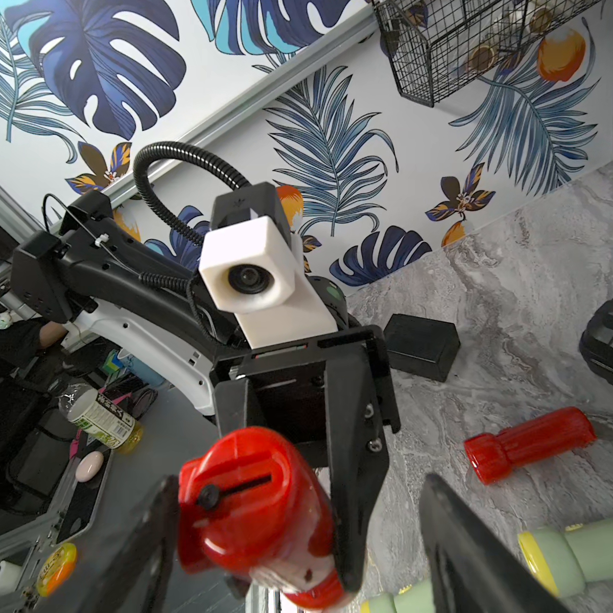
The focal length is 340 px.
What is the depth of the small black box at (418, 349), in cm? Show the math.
True size: about 8.1 cm
Endpoints: (412, 373), (427, 319)
Size in pixels = sqrt((427 - 412)^2 + (373 - 319)^2) = 56 px
Distance from the camera = focal length * true size / size in pixels = 340 * 8.1 / 56 = 49.2 cm
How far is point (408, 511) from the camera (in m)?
0.40
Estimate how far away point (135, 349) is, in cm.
39.3
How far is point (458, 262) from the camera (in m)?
0.65
